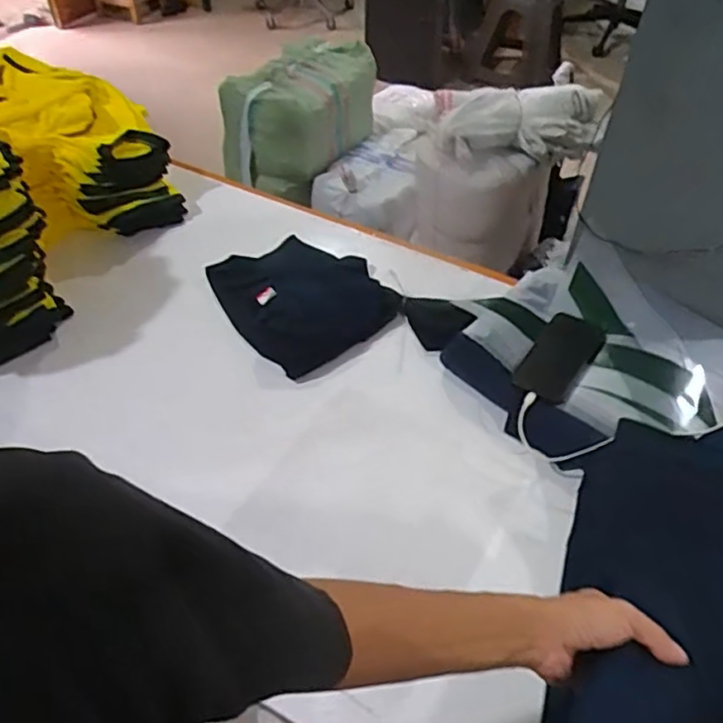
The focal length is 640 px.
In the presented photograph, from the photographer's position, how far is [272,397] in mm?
987

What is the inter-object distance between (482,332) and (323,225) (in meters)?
0.454

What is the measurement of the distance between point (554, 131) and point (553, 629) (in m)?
1.470

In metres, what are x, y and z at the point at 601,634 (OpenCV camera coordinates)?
(0.194, 0.220, 0.518)

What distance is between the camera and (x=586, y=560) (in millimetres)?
807

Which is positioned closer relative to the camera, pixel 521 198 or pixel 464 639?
pixel 464 639

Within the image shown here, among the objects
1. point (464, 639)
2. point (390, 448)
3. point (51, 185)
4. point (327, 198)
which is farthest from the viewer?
point (327, 198)

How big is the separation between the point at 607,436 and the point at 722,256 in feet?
1.095

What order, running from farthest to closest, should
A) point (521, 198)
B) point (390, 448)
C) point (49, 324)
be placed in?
point (521, 198), point (49, 324), point (390, 448)

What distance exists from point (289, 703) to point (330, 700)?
0.044 m

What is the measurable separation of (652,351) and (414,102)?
1985 millimetres

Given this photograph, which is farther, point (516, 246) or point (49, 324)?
point (516, 246)

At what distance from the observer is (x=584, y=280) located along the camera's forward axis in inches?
40.33

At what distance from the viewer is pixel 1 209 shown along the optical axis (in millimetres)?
883

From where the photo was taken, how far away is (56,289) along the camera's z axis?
42.20 inches

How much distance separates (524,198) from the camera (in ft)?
5.813

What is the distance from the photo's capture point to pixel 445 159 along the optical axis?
176.0 centimetres

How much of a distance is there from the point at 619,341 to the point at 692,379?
114 millimetres

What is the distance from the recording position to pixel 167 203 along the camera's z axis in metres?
1.206

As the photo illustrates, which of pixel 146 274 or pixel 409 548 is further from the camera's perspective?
pixel 146 274

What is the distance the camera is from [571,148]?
1752 millimetres

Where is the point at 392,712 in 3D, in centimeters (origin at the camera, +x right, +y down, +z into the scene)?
(3.4, 38.2, 69.8)

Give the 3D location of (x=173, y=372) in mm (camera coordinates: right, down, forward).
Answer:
(-295, 18, 1007)
